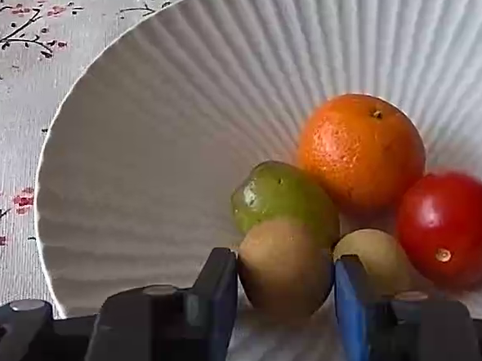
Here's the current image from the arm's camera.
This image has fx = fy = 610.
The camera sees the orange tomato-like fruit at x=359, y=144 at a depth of 19.3 cm.
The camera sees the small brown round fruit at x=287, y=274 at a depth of 14.8 cm.
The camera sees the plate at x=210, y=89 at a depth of 22.6 cm.
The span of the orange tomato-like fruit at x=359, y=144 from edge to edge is 4.0 cm.
